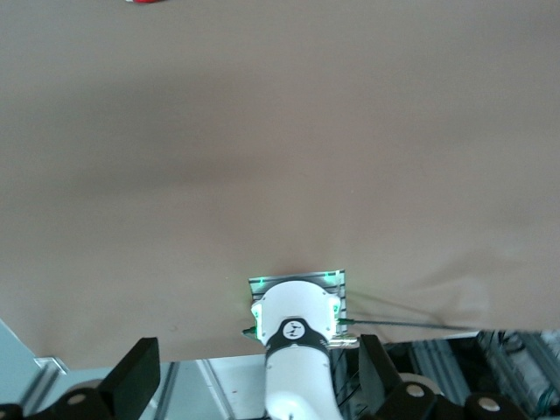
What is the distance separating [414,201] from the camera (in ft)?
1.929

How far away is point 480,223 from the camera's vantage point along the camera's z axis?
615mm

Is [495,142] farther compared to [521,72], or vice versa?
[495,142]

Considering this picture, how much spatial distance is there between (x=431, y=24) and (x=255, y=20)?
226mm

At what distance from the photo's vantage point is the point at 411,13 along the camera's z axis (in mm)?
426

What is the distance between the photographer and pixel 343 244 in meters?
0.643

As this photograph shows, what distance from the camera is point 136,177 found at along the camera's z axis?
0.556 meters

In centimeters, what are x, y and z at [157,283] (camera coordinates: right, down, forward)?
(-25.9, 14.5, 70.1)

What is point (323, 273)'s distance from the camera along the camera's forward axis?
2.255 feet

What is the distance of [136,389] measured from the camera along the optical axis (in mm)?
127

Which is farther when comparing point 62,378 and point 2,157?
point 62,378

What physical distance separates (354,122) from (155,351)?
0.442 m

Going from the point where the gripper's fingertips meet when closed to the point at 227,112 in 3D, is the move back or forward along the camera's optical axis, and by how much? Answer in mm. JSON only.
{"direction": "forward", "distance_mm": 333}

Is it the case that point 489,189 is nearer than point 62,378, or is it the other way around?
point 489,189

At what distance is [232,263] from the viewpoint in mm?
670

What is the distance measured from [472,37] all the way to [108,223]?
2.098 feet

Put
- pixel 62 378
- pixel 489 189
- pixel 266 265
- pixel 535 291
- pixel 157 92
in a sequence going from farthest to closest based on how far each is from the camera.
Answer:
pixel 62 378 > pixel 535 291 > pixel 266 265 > pixel 489 189 > pixel 157 92

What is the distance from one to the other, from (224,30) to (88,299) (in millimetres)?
620

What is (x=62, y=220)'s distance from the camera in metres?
0.605

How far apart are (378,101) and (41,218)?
23.84 inches

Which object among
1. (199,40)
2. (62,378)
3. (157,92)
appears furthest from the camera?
(62,378)

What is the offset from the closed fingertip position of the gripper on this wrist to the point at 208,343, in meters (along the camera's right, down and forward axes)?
(-0.169, 0.252, 0.656)

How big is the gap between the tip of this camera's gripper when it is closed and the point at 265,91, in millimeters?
394

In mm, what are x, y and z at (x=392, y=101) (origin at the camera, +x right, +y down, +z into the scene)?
(159, -162, 489)

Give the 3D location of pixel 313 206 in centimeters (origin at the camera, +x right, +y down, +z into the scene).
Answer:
(5.4, -1.3, 59.2)

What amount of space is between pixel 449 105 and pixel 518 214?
26.6 centimetres

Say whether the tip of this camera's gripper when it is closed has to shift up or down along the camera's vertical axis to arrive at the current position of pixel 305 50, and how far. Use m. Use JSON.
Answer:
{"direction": "up", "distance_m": 0.280}
